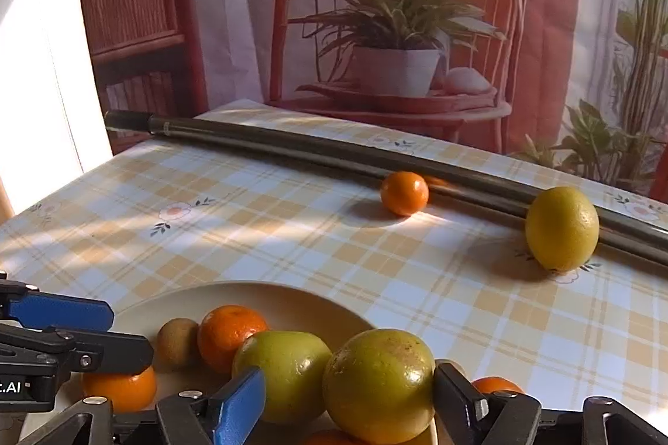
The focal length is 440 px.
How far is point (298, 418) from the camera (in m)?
0.162
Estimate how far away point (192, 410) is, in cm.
9.0
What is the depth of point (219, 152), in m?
0.466
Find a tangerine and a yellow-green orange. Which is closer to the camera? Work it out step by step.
Tangerine: at (405, 193), depth: about 33.4 cm
Yellow-green orange: at (561, 227), depth: about 26.5 cm
Comparison: 26.5 < 33.4
Closer to the camera: yellow-green orange
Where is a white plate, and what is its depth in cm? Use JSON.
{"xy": [295, 309], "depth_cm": 23.8}
